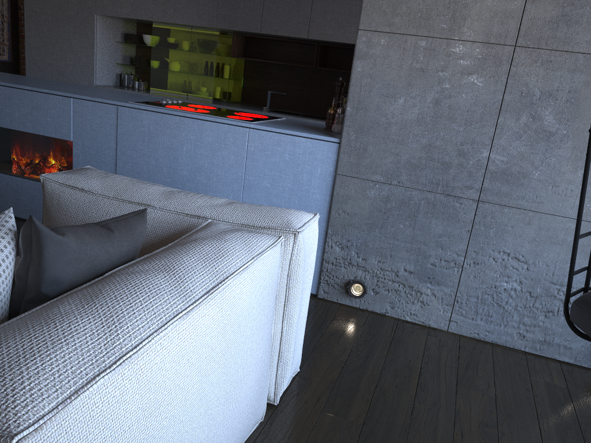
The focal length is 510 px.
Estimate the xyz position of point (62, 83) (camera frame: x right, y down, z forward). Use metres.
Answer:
(-1.61, -0.97, 3.52)

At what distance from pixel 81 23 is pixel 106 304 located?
5.34 m

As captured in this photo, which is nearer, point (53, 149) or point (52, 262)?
point (52, 262)

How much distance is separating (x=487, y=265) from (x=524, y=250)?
0.57 feet

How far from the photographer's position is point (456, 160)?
2.31 m

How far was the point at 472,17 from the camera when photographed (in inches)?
84.9

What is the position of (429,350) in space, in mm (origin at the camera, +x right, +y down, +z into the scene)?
(608, 572, 2317)

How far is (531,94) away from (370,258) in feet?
3.37

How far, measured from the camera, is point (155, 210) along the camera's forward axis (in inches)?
68.8

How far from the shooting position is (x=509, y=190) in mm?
2270

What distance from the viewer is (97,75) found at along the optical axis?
555cm

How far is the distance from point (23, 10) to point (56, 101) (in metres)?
4.51

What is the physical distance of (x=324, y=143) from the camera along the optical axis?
8.22 ft

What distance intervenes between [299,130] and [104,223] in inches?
58.4

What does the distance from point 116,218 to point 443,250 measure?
1.59 m

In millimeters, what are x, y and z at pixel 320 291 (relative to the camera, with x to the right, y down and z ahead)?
(132, 347, 2685)

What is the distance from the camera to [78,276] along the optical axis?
1.13m

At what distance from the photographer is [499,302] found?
7.87 ft

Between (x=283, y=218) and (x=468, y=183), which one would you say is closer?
(x=283, y=218)

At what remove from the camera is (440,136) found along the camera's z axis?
2.31m

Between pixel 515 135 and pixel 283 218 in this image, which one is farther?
pixel 515 135

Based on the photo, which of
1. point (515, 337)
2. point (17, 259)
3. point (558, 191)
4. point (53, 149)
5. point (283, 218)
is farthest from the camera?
point (53, 149)

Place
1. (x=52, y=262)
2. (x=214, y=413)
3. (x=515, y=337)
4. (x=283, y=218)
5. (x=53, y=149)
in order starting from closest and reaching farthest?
1. (x=52, y=262)
2. (x=214, y=413)
3. (x=283, y=218)
4. (x=515, y=337)
5. (x=53, y=149)
